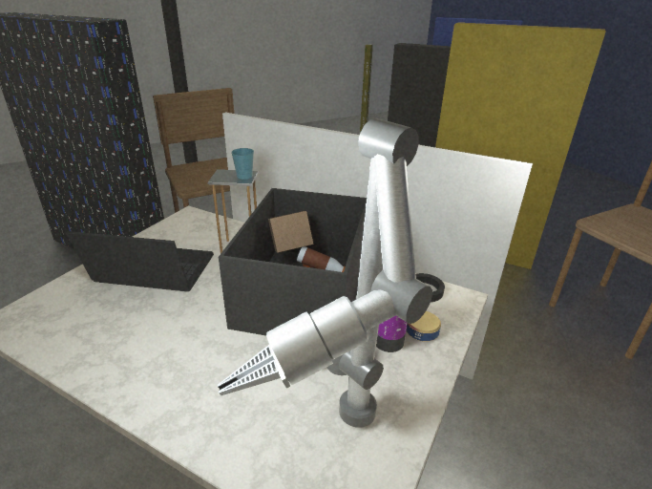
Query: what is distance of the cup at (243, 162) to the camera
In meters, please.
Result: Depth: 1.28 m.
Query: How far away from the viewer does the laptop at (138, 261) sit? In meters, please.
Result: That's 1.19 m.
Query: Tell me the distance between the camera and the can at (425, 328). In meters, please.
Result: Approximately 1.10 m.
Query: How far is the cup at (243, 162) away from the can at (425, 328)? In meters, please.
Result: Looks like 0.68 m.
